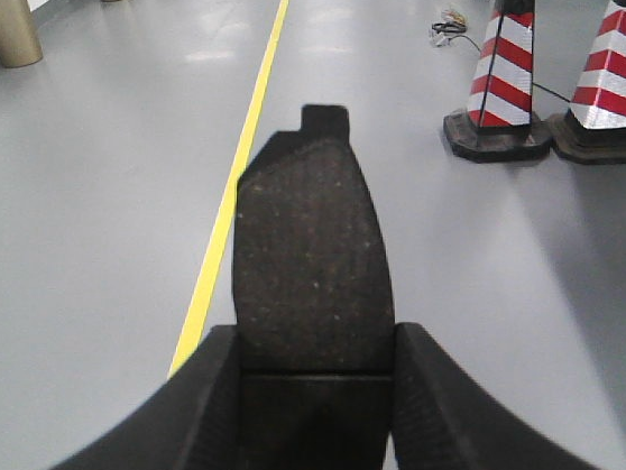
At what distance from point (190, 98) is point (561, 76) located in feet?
5.841

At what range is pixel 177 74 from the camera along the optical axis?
2979 millimetres

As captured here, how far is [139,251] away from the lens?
1770 millimetres

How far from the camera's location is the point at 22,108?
2.771m

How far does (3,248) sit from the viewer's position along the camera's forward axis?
184.7 cm

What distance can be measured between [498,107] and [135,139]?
1.495 metres

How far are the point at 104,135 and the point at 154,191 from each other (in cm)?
59.7

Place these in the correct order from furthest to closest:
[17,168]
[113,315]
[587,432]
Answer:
1. [17,168]
2. [113,315]
3. [587,432]

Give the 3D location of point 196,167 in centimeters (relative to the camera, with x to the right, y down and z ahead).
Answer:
(-45.4, -26.3, 216.1)

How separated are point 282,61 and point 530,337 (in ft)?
6.996

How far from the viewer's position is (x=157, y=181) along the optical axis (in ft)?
6.919

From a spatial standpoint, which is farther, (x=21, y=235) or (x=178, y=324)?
(x=21, y=235)

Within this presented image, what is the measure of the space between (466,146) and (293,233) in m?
2.023

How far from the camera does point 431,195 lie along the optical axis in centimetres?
190.3

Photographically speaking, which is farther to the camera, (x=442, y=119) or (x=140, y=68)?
(x=140, y=68)

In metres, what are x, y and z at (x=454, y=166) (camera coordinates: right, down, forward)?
(0.524, -0.253, 2.041)

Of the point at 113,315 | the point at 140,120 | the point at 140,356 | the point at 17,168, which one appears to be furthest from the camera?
the point at 140,120

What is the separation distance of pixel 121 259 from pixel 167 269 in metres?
0.171

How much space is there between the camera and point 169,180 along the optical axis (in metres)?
2.109

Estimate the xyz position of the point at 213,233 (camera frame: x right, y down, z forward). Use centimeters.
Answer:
(-32.5, -0.4, 181.3)

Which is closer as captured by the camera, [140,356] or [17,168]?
[140,356]

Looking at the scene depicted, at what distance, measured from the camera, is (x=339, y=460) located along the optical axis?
0.131m

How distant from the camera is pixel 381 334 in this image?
12.3 centimetres
